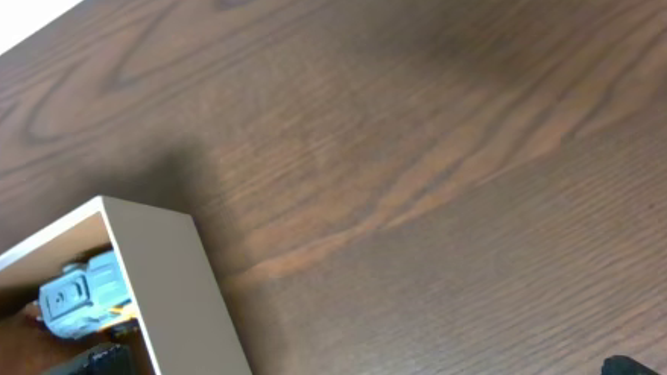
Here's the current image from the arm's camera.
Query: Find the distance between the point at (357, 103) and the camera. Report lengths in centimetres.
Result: 40.0
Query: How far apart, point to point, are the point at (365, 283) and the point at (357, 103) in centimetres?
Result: 14.3
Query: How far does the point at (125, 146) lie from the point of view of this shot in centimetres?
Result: 46.6
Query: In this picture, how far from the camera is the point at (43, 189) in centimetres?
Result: 48.7
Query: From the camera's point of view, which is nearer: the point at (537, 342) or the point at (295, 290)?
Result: point at (537, 342)
